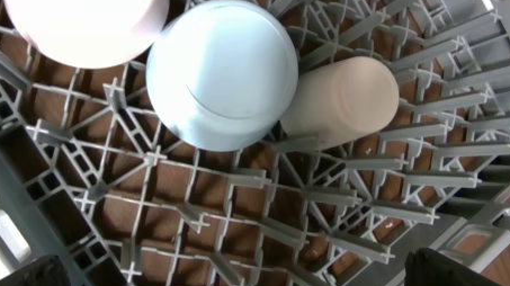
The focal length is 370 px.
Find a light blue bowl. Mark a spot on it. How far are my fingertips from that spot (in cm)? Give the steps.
Where the fingertips would meet: pixel (227, 272), depth ≈ 9.5 cm
Light blue bowl: pixel (222, 73), depth ≈ 25.2 cm
Ahead = object depth − fingertip depth = 25.2 − 9.5 = 15.7 cm
Right of the fingertips ≈ -0.5 cm
Down from the fingertips ≈ -8.2 cm
Total distance = √(ahead² + right² + down²) = √(15.7² + (-0.5)² + (-8.2)²) = 17.7 cm
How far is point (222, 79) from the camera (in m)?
0.252
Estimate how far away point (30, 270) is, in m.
0.080
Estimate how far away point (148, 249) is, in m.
0.308
